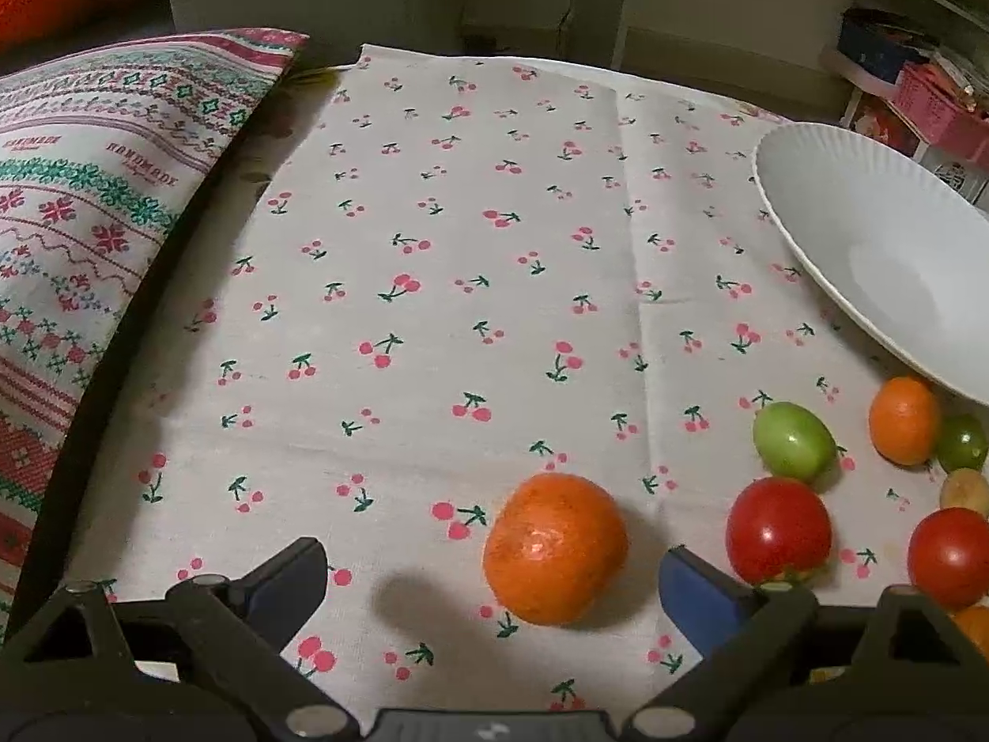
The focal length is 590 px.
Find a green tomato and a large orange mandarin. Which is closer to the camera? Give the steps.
Green tomato: at (795, 437), depth ≈ 19.0 cm
Large orange mandarin: at (553, 547), depth ≈ 14.8 cm
Compare the depths: 14.8 < 19.0
Answer: large orange mandarin
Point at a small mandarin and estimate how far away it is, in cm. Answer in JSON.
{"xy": [905, 422], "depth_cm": 19.4}
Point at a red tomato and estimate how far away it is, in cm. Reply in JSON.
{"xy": [779, 529], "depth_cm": 16.2}
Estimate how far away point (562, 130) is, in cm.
32.2
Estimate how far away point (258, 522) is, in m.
0.18
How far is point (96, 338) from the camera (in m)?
0.18
